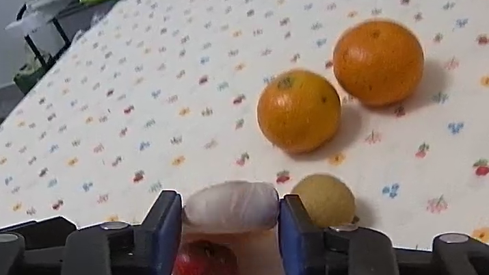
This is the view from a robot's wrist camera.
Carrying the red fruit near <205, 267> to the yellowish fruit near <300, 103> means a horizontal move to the right in the frame.
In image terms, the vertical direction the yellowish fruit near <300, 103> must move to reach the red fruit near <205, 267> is down.
